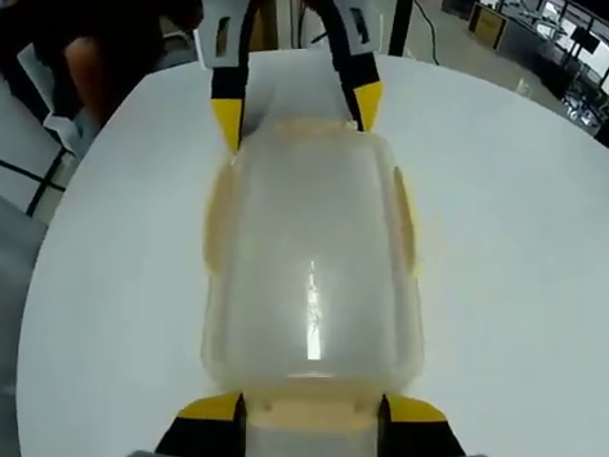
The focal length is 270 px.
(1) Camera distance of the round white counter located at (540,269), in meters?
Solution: 0.148
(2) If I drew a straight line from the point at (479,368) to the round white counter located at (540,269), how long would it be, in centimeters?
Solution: 10.0
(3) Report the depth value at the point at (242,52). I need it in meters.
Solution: 0.144
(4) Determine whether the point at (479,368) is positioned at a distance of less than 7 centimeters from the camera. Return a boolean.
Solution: False
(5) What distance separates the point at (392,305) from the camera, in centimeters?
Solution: 13.0
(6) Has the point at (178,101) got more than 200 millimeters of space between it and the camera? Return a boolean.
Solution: True
